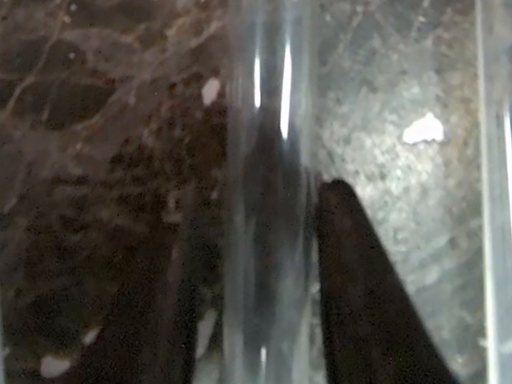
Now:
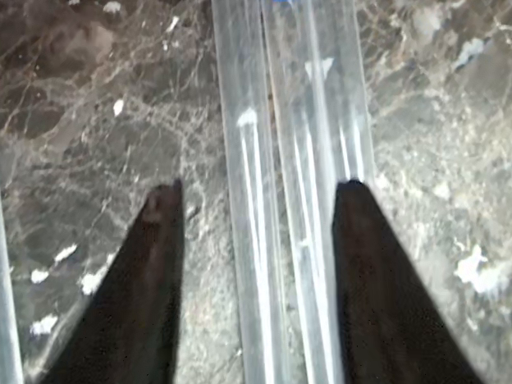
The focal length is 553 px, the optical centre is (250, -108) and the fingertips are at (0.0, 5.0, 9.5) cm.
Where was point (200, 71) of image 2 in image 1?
[354, 44]
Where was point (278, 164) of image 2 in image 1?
[474, 212]
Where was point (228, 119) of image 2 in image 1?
[393, 130]
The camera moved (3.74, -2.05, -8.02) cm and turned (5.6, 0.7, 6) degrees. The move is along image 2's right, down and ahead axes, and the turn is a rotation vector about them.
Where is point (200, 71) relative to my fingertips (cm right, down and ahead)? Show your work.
In image 1: (354, 44)
Lens distortion: small
With the camera's turn undone = (354, 44) rotated by (-5.6, -0.7, -6) degrees = (369, 91)
Parallax in x = 369 − 200 = 169 px
Pixels from centre = 369 − 250 = 119 px
Depth = (focal length × move right − pixels from centre × move ahead) ÷ parallax = (553 × 3.74 − 119 × (-8.02)) ÷ 169 = (2068.22 − (-954.38)) ÷ 169 = 3022.6 ÷ 169 = 17.9 cm
Right of the camera ≈ -1.6 cm
Down from the camera ≈ 5.4 cm
From the fingertips = (right, down, depth) − fingertips = (-1.6, 5.4, 17.9) − (0.0, 5.0, 9.5) = (-1.6, 0.4, 8.4) cm
Between the fingers? no
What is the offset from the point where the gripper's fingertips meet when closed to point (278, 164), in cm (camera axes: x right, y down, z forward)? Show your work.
In image 1: (474, 212)
Lens distortion: small
With the camera's turn undone = (474, 212) rotated by (-5.6, -0.7, -6) degrees = (517, 259)
Parallax in x = 517 − 278 = 239 px
Pixels from centre = 517 − 250 = 267 px
Depth = (focal length × move right − pixels from centre × move ahead) ÷ parallax = (553 × 3.74 − 267 × (-8.02)) ÷ 239 = (2068.22 − (-2141.34)) ÷ 239 = 4209.56 ÷ 239 = 17.6 cm
Right of the camera ≈ 0.9 cm
Down from the camera ≈ 8.1 cm
From the fingertips = (right, down, depth) − fingertips = (0.9, 8.1, 17.6) − (0.0, 5.0, 9.5) = (0.9, 3.1, 8.1) cm
Between the fingers? no
